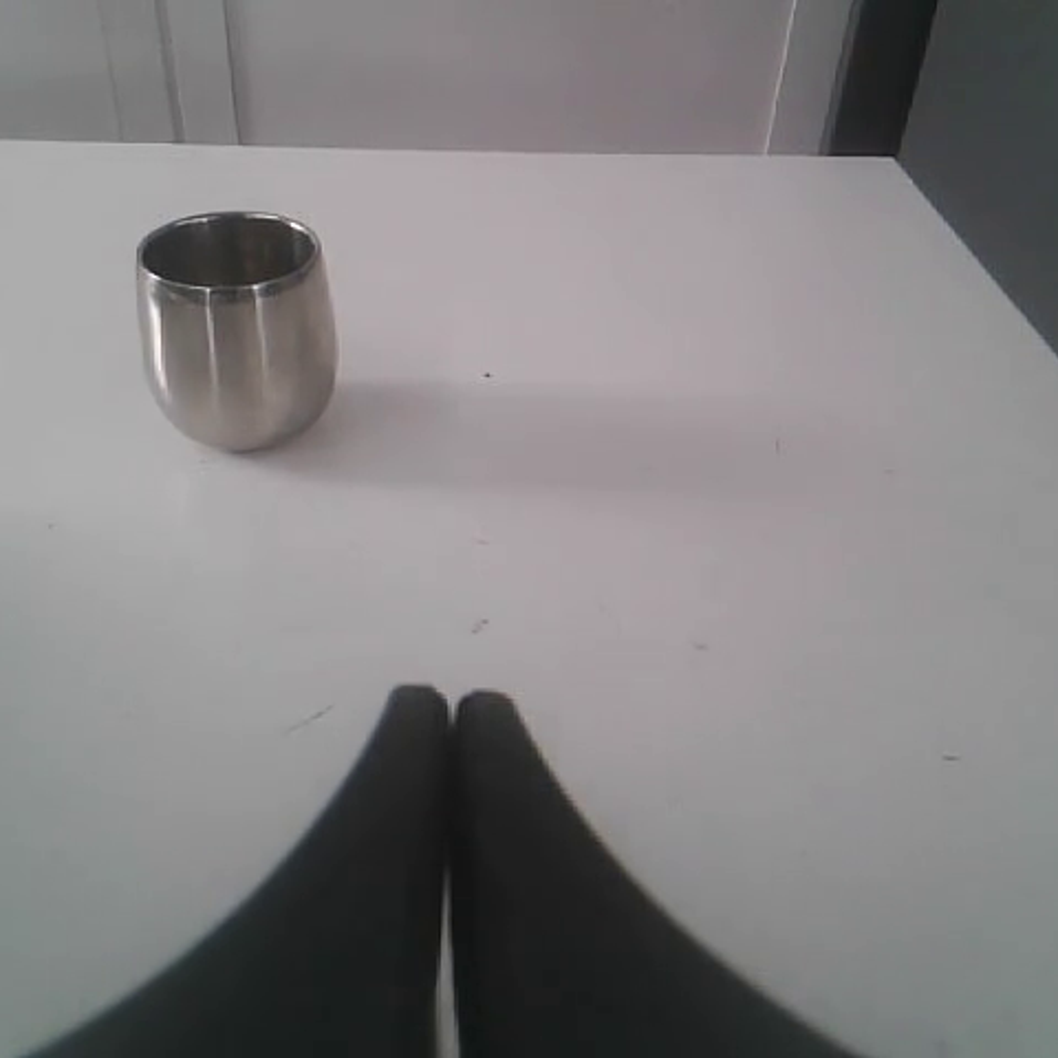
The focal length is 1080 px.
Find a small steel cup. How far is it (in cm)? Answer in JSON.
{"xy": [212, 369], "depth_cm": 40.1}
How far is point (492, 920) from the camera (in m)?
0.074
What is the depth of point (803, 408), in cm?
46.6
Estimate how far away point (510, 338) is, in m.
0.513
